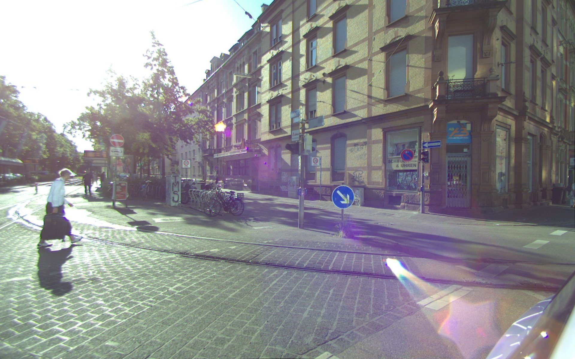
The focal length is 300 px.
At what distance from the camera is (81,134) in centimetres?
3530

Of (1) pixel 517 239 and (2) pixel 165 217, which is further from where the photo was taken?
(2) pixel 165 217

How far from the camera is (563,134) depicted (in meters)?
21.7

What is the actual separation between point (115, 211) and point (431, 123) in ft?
49.8

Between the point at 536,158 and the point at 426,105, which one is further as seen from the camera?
the point at 536,158

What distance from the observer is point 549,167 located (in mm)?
18291

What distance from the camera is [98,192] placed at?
25047 mm

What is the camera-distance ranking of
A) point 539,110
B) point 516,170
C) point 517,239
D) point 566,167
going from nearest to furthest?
point 517,239 → point 516,170 → point 539,110 → point 566,167

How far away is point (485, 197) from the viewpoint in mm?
13158

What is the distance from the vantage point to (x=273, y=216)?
1343 centimetres

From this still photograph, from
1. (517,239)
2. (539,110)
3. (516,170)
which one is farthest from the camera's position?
(539,110)

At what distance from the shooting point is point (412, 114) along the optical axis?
14.7m

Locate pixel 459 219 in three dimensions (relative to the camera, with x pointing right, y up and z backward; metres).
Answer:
(7.13, -1.68, -12.07)

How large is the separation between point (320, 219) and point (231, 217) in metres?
3.77

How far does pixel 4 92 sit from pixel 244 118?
32236 mm

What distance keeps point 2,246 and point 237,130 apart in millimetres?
28319

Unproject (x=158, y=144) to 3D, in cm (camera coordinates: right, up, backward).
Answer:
(-1164, 286, -2773)

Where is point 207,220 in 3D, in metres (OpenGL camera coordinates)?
(-2.94, -1.65, -11.50)

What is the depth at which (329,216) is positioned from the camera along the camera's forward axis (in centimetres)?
1323

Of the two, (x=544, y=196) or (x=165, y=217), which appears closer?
(x=165, y=217)

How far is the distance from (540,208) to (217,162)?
113ft

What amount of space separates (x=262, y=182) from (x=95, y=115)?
21.0 metres

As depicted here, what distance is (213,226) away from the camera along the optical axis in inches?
393
